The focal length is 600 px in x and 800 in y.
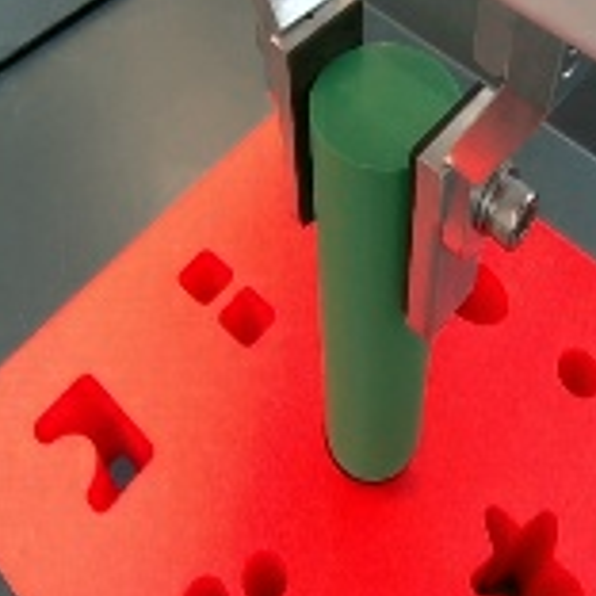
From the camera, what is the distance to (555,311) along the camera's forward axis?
0.244 metres

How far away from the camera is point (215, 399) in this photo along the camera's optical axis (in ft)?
0.744

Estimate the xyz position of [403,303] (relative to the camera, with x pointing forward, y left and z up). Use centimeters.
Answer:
(14.2, -2.5, -0.1)

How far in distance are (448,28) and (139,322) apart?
0.261m

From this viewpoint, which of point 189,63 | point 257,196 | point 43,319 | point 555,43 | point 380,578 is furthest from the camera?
point 189,63

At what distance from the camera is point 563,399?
0.223 m

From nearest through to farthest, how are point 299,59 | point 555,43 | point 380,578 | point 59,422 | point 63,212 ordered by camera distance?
point 555,43 < point 299,59 < point 380,578 < point 59,422 < point 63,212

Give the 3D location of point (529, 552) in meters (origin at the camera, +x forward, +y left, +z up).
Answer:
(0.216, -0.088, -0.073)

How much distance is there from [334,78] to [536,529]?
0.481 ft

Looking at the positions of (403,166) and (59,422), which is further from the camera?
(59,422)

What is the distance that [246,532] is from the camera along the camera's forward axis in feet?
0.659

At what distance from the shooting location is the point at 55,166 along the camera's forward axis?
0.365m

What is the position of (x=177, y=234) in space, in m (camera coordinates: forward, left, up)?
(0.267, 0.052, 0.020)

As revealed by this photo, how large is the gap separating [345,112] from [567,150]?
0.945ft

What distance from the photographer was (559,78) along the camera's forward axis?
4.01 inches

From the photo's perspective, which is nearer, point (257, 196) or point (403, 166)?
point (403, 166)

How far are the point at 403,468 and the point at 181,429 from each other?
82 mm

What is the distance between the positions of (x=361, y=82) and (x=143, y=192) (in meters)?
0.244

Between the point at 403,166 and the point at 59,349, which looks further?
the point at 59,349

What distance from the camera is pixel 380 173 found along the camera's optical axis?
0.118 meters

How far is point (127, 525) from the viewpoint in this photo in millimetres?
203

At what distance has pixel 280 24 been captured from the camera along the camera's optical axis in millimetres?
130

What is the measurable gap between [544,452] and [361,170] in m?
0.137
